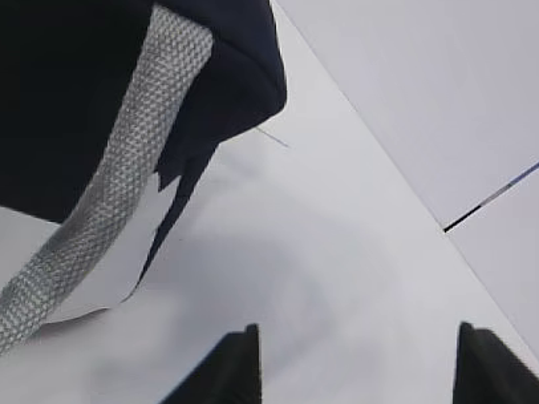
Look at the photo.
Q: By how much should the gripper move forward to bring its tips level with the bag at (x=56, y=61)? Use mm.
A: 91
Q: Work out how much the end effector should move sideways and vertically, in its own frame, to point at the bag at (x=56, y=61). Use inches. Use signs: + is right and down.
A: -3.3, -1.6
